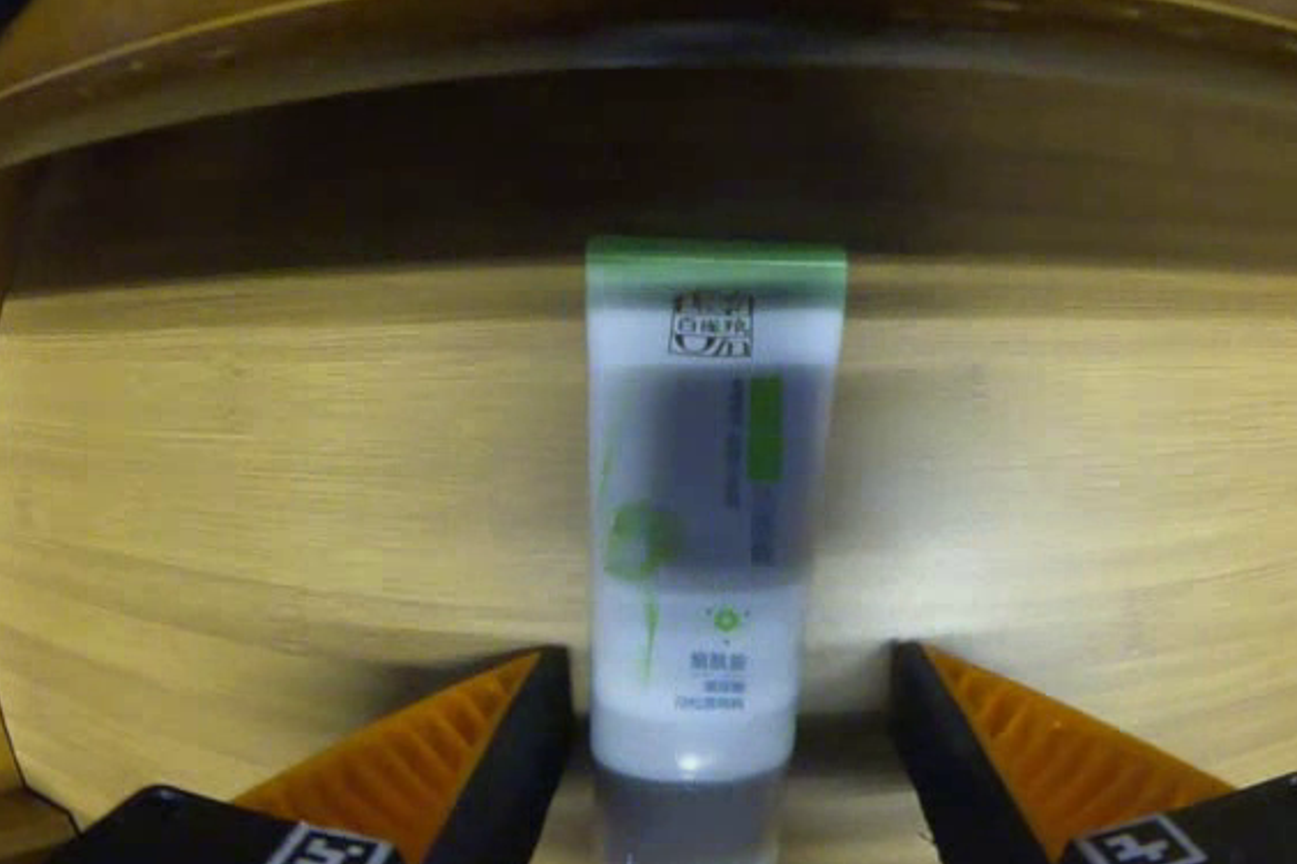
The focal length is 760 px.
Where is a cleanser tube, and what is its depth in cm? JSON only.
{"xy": [719, 314], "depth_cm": 12.5}
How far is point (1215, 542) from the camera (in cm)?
14.3
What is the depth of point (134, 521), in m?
0.145
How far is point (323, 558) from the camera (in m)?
0.144
